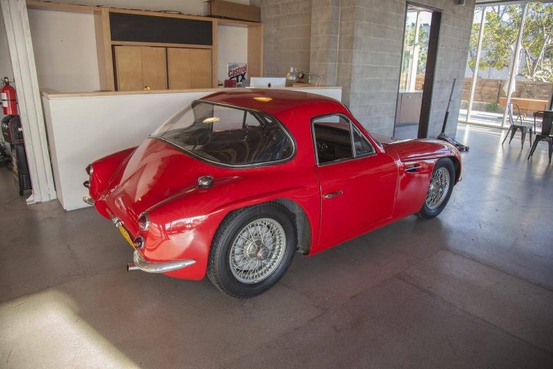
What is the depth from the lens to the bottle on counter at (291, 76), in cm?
701.6
